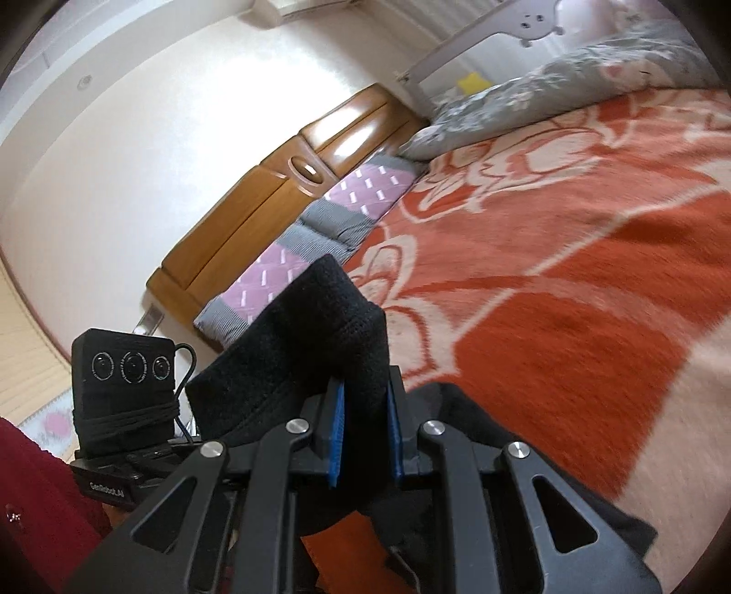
1. what's the real distance the spot at (510,210) to the spot at (271,86)
a. 295.5 cm
b. 82.2 cm
c. 155.8 cm
c
2. Straight-line distance, the spot at (550,235) to the spot at (375,381)?
a. 38.0 cm
b. 24.1 cm
a
3. What depth would a depth sensor at the camera report for the spot at (550,235)?
a. 34.1 cm
b. 62.9 cm
c. 214.7 cm
d. 116.2 cm
a
